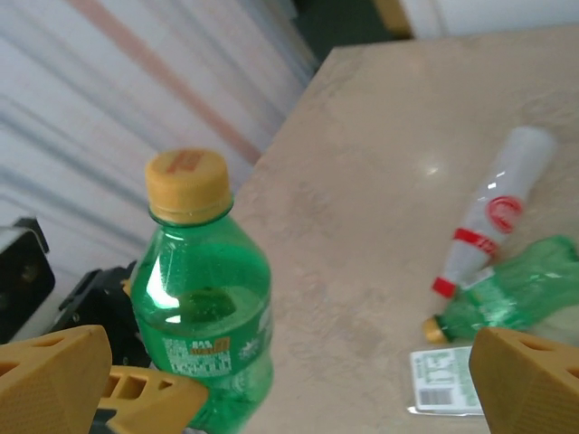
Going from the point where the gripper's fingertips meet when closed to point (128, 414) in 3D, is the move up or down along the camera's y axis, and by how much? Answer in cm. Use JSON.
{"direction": "down", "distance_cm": 4.9}

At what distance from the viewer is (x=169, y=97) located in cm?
68.5

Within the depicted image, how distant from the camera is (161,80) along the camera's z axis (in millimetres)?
667

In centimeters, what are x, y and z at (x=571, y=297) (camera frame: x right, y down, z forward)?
(24.1, 7.1, 30.0)

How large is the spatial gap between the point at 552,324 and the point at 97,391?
0.394 meters

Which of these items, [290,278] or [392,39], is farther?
[392,39]

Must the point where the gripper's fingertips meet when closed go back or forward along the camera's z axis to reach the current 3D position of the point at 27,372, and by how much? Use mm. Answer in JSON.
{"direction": "back", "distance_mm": 27}

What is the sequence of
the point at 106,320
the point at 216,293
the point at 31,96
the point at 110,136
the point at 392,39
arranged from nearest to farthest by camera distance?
the point at 216,293 → the point at 106,320 → the point at 31,96 → the point at 110,136 → the point at 392,39

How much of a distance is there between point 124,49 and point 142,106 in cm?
9.8

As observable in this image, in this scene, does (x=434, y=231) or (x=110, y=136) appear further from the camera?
(x=110, y=136)

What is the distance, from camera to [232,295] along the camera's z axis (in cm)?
14.5

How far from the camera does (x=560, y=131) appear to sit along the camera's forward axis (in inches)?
16.53

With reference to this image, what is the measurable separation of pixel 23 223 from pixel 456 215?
438 mm

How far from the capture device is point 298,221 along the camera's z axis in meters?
0.608

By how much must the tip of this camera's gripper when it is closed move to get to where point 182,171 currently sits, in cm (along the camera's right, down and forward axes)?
(-3.8, -4.9, 3.1)

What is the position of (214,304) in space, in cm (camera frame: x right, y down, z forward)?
(-2.9, 3.6, 14.3)

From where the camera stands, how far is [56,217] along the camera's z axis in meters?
0.626

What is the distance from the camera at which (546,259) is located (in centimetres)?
31.2

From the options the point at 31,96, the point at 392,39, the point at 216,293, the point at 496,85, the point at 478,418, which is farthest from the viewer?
the point at 392,39

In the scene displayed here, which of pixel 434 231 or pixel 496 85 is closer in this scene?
pixel 434 231

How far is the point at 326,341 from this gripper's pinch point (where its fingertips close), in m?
0.402

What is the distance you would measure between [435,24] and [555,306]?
53.7 centimetres

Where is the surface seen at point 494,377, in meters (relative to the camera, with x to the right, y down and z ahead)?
(0.049, 0.039, 0.084)

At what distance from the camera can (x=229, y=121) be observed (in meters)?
0.776

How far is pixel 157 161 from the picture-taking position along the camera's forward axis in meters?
0.131

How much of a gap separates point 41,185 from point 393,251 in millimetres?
581

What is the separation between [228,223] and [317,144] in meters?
0.562
